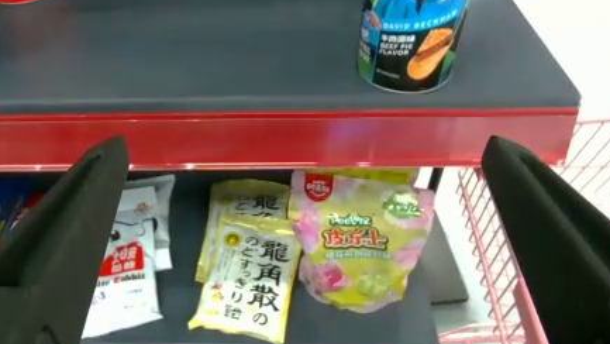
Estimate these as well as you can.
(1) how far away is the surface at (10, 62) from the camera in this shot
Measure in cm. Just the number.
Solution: 33.7
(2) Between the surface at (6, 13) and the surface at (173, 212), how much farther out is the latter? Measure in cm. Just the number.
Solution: 39.2
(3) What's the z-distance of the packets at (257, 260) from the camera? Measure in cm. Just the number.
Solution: 70.8
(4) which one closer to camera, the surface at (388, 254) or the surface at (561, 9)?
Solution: surface at (388, 254)
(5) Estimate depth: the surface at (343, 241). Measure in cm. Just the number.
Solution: 61.9
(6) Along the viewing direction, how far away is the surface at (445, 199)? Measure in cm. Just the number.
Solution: 121.5
